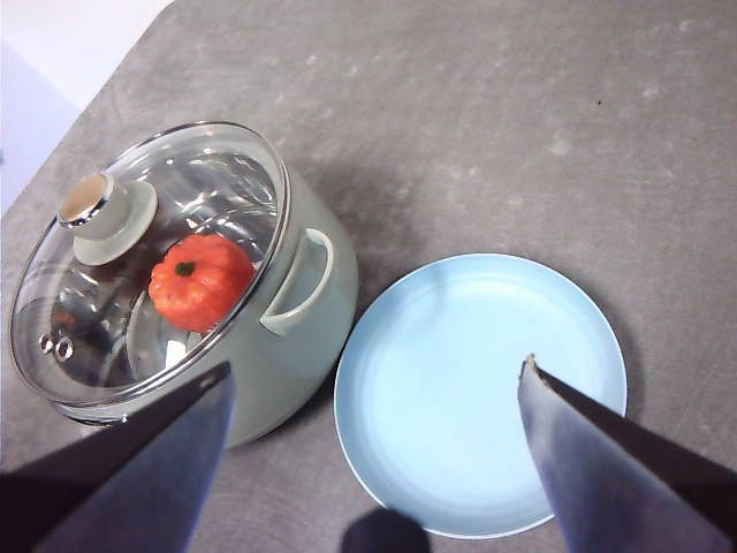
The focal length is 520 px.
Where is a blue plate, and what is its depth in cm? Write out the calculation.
Position in the image: (428, 421)
Edge pixels: (393, 507), (557, 273)
Size in pixels = √((557 - 393)² + (507 - 273)²) = 286 px
Actual size ≈ 19.6 cm
Distance from the camera = focal length · actual size / size in pixels = 520 · 19.6 / 286 = 35.6 cm
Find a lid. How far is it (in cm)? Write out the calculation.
Position in the image: (93, 342)
Edge pixels: (66, 403), (226, 123)
Size in pixels = √((226 - 66)² + (403 - 123)²) = 322 px
Actual size ≈ 23.1 cm
Distance from the camera = focal length · actual size / size in pixels = 520 · 23.1 / 322 = 37.3 cm
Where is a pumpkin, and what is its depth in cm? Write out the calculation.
Position in the image: (203, 275)
Edge pixels: (166, 318), (232, 241)
Size in pixels = √((232 - 166)² + (318 - 241)²) = 101 px
Actual size ≈ 7.7 cm
Distance from the camera = focal length · actual size / size in pixels = 520 · 7.7 / 101 = 39.6 cm
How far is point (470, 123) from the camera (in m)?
0.508
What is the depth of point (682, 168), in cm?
39.7
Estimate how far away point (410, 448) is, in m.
0.370
